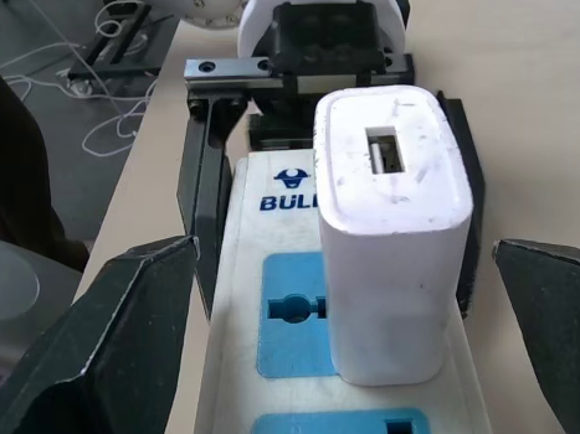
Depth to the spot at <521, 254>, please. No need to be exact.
0.09 metres
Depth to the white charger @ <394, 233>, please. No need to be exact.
0.08 metres
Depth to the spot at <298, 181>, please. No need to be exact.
0.14 metres
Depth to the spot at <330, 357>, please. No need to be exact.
0.10 metres
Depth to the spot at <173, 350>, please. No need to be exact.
0.09 metres
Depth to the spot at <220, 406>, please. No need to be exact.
0.10 metres
